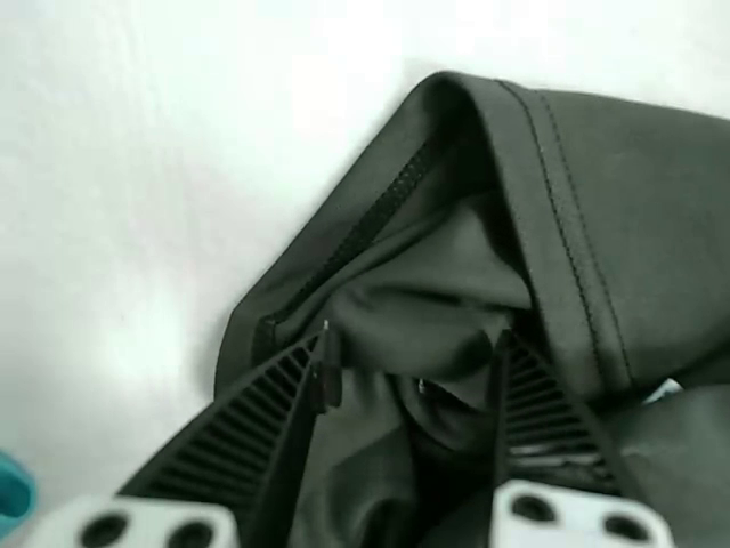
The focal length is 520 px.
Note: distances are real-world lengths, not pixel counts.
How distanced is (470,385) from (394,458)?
1.26 inches

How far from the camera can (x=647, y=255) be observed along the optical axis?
119 millimetres

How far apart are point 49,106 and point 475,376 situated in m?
0.123

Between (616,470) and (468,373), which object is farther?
(468,373)

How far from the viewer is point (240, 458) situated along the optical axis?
0.290 feet

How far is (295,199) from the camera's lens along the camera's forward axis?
0.135m

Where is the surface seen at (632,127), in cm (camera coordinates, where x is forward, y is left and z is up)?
(11.8, -6.3, 3.2)

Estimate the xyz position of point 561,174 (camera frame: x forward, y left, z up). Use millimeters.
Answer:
(113, -45, 20)

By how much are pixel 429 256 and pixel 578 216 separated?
0.110 feet

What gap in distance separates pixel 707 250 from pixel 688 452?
0.154 ft

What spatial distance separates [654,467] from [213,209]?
12.2 centimetres

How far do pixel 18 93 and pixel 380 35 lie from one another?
90 millimetres

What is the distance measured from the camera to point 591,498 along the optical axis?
2.94 inches

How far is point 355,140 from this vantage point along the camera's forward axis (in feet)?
0.428

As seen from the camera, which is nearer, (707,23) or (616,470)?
(616,470)

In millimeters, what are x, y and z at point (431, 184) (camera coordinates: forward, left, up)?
(128, -19, 21)

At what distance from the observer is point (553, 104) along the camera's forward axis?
4.50 inches

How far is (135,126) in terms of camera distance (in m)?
0.129

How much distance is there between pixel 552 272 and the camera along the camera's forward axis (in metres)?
0.114

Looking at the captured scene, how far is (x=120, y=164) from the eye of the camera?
0.433ft
